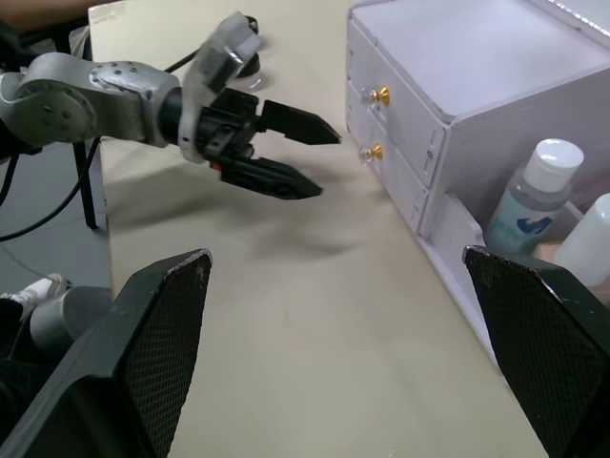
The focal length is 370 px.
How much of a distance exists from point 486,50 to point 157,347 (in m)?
0.266

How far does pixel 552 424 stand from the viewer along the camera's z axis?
6.8 centimetres

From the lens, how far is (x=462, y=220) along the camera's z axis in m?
0.235

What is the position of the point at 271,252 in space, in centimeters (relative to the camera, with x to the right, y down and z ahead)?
(-2.9, 2.3, 30.7)

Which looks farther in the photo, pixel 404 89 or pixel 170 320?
pixel 404 89

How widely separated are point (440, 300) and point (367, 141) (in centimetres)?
14.7

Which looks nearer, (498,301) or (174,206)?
(498,301)

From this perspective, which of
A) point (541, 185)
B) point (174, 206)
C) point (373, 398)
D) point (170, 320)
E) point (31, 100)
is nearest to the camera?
point (170, 320)

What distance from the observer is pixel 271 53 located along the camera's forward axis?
506mm

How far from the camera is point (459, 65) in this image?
236 millimetres

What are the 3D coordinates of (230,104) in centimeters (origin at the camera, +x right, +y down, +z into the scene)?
(-6.1, -9.5, 29.8)

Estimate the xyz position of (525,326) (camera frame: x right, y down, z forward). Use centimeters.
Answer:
(4.4, 2.1, 7.5)

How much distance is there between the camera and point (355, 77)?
31.8 cm

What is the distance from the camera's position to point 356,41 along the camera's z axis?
11.49 inches

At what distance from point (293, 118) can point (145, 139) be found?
0.125m

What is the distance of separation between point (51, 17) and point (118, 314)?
1.071 meters

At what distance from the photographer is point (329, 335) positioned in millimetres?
262

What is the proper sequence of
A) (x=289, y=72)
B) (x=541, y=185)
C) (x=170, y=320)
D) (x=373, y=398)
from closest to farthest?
(x=170, y=320) → (x=541, y=185) → (x=373, y=398) → (x=289, y=72)

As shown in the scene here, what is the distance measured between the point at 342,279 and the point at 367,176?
0.109m

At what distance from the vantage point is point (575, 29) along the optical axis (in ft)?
0.809

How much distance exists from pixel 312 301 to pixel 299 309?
0.036 ft

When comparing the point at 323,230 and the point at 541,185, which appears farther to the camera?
the point at 323,230

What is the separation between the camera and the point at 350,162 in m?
0.361
